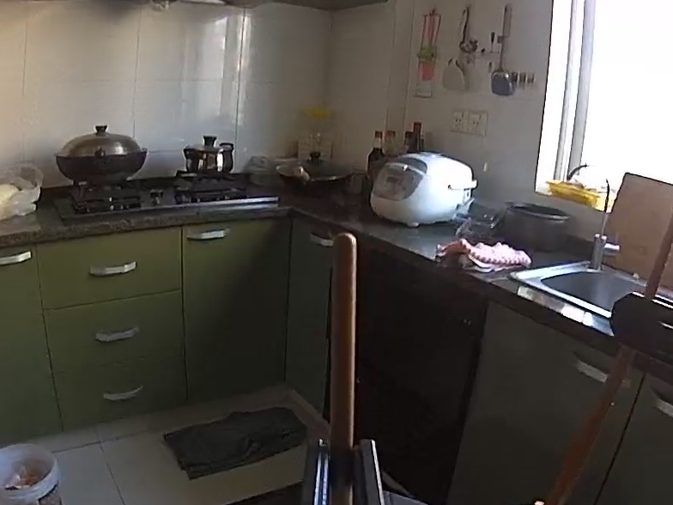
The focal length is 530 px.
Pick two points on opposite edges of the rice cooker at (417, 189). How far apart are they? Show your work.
Real span: about 32.6 cm
Opposite edges: (371, 189), (474, 189)
Span in pixels = 474 - 371 = 103 px
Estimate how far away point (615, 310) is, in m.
0.170
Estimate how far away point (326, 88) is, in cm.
224.4
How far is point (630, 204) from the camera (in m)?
1.296
